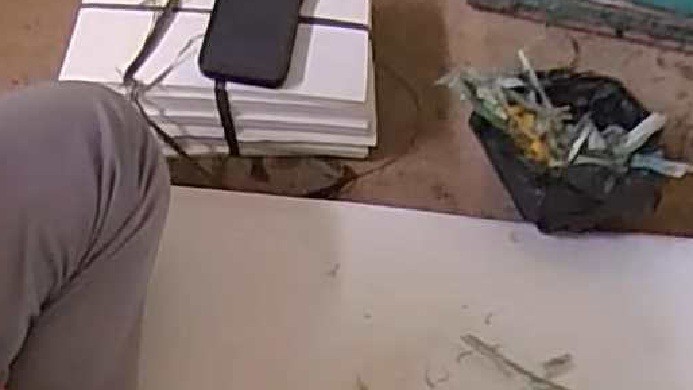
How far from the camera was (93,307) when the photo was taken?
0.527m

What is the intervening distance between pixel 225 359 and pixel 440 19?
0.466 m

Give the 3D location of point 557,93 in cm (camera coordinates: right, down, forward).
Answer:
(18.8, -9.1, 76.1)

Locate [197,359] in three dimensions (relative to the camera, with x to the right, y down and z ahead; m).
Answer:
(-0.111, 0.122, 0.624)

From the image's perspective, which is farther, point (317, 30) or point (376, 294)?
point (317, 30)

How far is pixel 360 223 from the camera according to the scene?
0.726 m

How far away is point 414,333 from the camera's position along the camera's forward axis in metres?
0.669

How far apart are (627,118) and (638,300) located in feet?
0.531

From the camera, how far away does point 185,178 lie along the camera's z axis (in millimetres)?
759

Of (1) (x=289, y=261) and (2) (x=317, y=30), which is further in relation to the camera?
(2) (x=317, y=30)

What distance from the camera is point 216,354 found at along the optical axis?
2.064 feet

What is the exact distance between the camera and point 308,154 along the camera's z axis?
0.789 meters

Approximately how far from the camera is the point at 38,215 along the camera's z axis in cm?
50.6

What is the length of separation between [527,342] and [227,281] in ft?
0.793

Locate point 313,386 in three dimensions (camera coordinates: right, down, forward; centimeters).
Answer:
(-2.5, 14.3, 63.3)

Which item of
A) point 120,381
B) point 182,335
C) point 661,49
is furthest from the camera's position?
point 661,49

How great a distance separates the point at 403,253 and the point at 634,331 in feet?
0.629

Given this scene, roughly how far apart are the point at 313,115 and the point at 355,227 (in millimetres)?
106

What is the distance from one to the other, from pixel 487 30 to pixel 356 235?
333 millimetres

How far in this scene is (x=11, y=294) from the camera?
494mm

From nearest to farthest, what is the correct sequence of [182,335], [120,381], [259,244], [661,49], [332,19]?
[120,381], [182,335], [259,244], [332,19], [661,49]

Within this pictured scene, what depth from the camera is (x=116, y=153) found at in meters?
0.535

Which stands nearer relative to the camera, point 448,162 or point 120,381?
point 120,381
